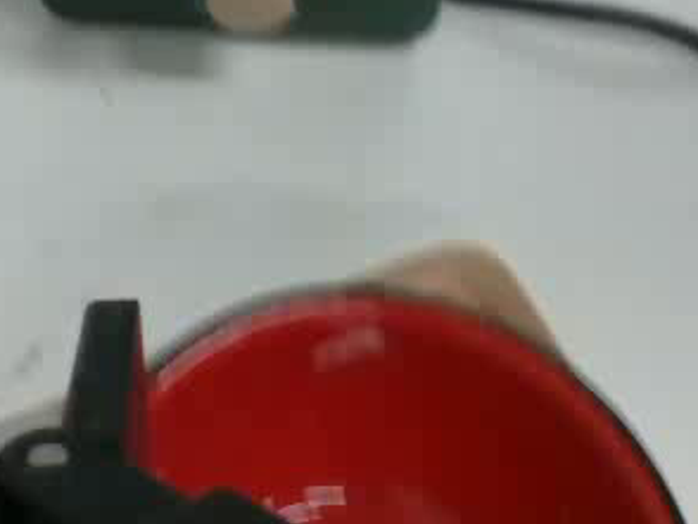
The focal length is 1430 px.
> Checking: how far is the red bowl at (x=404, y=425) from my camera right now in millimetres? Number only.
389
